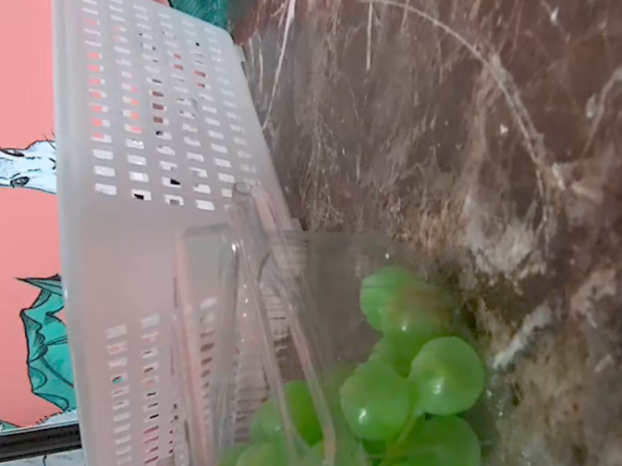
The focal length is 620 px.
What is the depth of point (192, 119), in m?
0.320
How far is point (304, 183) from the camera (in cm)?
30.4
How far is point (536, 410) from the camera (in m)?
0.149
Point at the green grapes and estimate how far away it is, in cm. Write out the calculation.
Position in the image: (396, 407)
Opposite edges: (349, 378), (404, 427)
Span in pixels = sqrt((404 - 349)**2 + (427 - 378)**2) = 74 px
Physical span ~ 1.8 cm
Distance = focal length * physical span / span in pixels = 620 * 1.8 / 74 = 15.1 cm
